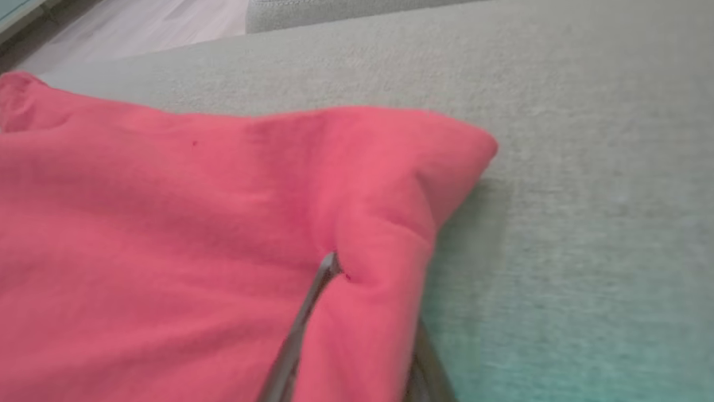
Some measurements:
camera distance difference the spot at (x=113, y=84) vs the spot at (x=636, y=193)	17.7 cm
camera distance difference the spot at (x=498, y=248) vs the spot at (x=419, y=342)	3.3 cm
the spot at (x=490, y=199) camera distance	11.6 cm
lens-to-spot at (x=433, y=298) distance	9.9 cm
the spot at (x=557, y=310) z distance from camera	8.8 cm
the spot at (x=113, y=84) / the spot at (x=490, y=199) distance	28.3 cm
